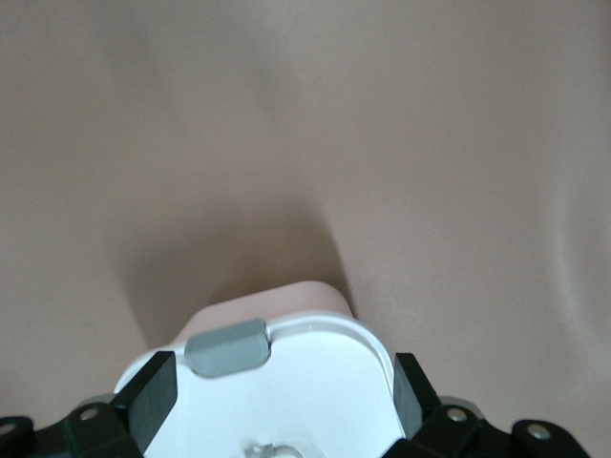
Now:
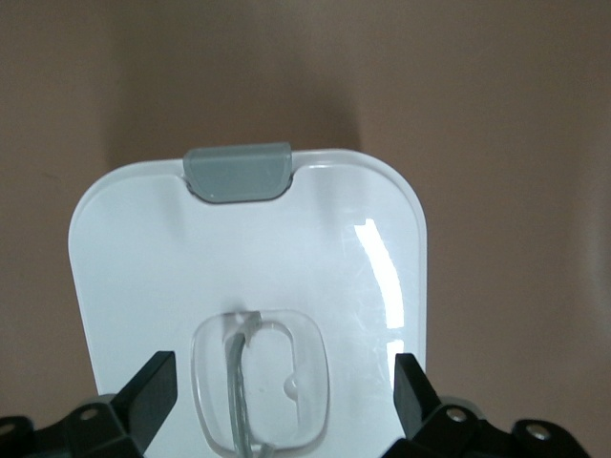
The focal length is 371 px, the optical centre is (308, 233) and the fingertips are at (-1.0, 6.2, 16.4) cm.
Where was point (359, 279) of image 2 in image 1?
[344, 409]
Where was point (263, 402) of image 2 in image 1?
out of view
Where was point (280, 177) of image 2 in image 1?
[260, 351]
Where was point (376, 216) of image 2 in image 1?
[346, 363]
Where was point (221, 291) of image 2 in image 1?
[236, 435]
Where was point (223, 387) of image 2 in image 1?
out of view
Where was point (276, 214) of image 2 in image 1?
[265, 376]
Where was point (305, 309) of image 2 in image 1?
[307, 435]
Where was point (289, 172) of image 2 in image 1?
[267, 344]
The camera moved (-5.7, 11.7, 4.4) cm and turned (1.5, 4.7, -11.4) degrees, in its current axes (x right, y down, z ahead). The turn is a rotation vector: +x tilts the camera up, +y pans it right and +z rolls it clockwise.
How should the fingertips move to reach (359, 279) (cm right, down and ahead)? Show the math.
Same point in image 1: (344, 409)
Lens distortion: small
With the camera's turn undone = (344, 409) rotated by (-1.5, -4.7, 11.4) degrees = (277, 422)
Parallax in y = 422 - 279 = 143 px
Pixels from centre = 422 - 233 = 189 px
Depth = (focal length * move down - pixels from centre * move ahead) / parallax = (371 * 11.7 - 189 * 4.4) / 143 = (4340.7 - 831.6) / 143 = 3509.1 / 143 = 24.5 cm
Right of the camera = (x - centre x) * depth / focal length = (359 - 308) * 24.5 / 371 = 3.4 cm
Down from the camera = (y - centre y) * depth / focal length = (279 - 233) * 24.5 / 371 = 3.0 cm
Offset = (right, down, depth) - fingertips = (3.4, 3.0, 24.5) - (-1.0, 6.2, 16.4) = (4.4, -3.2, 8.1) cm
Would the fingertips close on that exact spot? no
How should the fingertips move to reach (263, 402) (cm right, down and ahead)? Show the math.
Same point in image 1: out of view, so can't triangulate
Estimated depth ~ 26.8 cm
Right of the camera = (x - centre x) * depth / focal length = (263 - 308) * 26.8 / 371 = -3.3 cm
Down from the camera = (y - centre y) * depth / focal length = (402 - 233) * 26.8 / 371 = 12.2 cm
Offset = (right, down, depth) - fingertips = (-3.3, 12.2, 26.8) - (-1.0, 6.2, 16.4) = (-2.3, 6.0, 10.4) cm
Would the fingertips close on that exact spot? no
